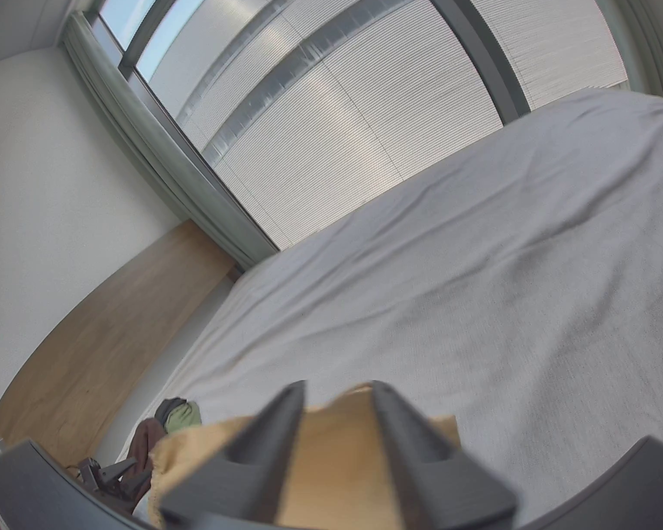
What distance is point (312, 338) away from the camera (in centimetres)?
39.1

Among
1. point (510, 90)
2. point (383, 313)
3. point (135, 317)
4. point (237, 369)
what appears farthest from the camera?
point (135, 317)

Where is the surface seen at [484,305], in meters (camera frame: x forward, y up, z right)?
(0.226, -0.047, 0.177)

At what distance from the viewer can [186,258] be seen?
108.1 centimetres

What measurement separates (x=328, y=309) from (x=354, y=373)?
17.8 centimetres

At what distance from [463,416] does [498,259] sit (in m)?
0.205

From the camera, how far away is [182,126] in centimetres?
102.6

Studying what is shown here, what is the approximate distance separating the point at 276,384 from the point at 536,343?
370 millimetres

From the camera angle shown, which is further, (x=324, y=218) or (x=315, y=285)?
(x=324, y=218)

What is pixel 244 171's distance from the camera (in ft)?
3.628

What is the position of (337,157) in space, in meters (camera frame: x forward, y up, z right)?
(0.979, 0.496, 0.026)

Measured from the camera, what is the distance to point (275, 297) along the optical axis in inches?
26.80

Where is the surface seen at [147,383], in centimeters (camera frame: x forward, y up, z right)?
(69.5, -48.1, -75.7)

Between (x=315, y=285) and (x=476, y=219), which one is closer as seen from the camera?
(x=476, y=219)

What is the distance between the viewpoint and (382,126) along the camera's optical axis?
2.839ft

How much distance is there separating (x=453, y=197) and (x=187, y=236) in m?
1.277

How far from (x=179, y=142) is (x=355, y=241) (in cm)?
116.7

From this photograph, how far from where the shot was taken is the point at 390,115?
83.4 cm

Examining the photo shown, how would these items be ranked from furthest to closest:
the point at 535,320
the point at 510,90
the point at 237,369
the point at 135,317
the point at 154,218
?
the point at 154,218 → the point at 135,317 → the point at 510,90 → the point at 237,369 → the point at 535,320

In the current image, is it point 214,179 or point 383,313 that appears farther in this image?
point 214,179

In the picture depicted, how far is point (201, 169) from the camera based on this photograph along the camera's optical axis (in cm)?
107.1

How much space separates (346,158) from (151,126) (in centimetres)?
104.8

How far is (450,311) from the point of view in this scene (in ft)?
0.828
